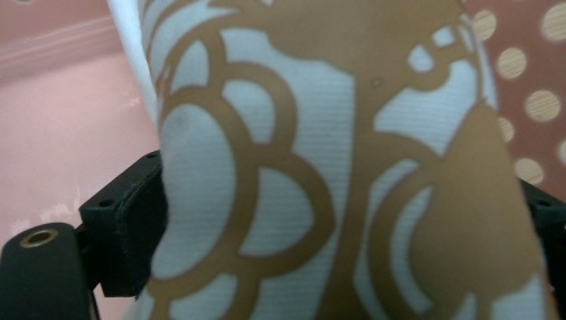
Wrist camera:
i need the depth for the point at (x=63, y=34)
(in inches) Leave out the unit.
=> 5.3
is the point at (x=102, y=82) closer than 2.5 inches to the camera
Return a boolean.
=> False
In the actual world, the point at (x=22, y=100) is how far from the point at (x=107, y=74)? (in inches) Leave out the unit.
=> 1.5
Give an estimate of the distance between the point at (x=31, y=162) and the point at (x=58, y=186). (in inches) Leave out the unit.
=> 0.7
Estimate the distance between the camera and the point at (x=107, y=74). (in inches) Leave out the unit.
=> 5.1
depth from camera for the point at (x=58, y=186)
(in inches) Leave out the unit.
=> 4.5
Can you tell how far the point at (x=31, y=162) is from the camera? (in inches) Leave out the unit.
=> 4.6
